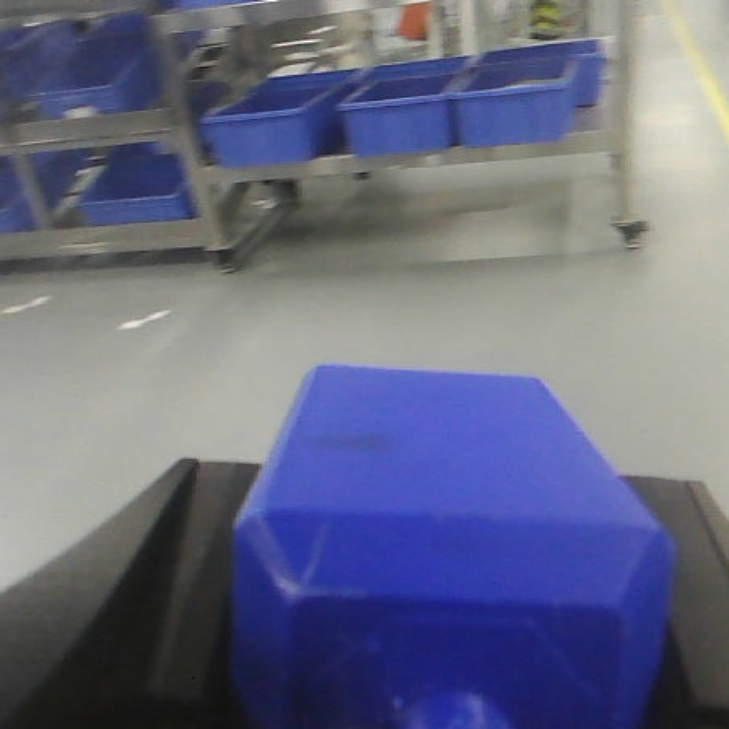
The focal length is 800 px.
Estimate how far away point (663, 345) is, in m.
2.024
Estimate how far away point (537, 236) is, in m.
2.721
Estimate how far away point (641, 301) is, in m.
2.233
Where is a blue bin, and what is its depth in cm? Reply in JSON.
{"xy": [516, 101], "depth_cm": 224.5}
